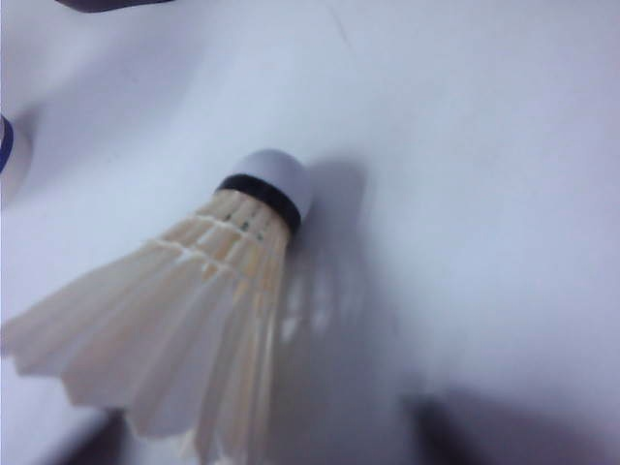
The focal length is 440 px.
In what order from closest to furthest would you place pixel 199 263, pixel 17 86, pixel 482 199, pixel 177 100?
pixel 199 263, pixel 482 199, pixel 177 100, pixel 17 86

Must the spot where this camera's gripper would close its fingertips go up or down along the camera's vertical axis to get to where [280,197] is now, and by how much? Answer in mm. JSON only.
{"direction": "up", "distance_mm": 47}

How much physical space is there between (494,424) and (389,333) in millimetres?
32

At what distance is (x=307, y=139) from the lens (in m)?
0.160

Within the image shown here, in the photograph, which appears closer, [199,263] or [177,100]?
[199,263]

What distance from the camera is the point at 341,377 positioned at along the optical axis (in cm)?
12.0

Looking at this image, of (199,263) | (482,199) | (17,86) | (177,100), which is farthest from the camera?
(17,86)

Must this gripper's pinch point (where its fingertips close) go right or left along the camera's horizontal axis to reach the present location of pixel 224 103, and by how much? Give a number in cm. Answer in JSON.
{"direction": "left", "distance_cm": 2.9}

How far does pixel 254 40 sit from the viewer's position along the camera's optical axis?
19.3 cm

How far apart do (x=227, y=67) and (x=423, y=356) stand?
145mm

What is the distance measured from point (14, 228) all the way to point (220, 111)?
0.337 feet

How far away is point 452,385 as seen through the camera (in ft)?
0.363

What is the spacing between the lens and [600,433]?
0.097m

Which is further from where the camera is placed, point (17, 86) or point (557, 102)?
point (17, 86)

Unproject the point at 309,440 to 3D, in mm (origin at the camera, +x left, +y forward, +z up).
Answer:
(2, 116, -55)

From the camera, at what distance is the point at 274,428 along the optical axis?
120mm

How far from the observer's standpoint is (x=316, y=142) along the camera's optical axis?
0.518 feet

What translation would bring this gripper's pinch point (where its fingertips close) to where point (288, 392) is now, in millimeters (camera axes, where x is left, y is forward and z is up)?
(-1, 27, -8)

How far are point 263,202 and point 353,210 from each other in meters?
0.032

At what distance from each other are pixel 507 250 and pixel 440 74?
6.9 cm

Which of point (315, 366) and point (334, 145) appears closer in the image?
point (315, 366)

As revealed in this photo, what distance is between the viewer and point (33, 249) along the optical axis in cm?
18.1

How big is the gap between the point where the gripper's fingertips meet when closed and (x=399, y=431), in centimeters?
3.5

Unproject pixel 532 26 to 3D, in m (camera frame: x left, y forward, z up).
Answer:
(-0.073, 0.149, 0.069)

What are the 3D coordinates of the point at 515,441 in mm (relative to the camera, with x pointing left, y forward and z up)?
(-46, 101, -48)

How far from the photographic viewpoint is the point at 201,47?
20.2 centimetres

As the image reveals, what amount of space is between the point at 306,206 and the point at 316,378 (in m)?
0.051
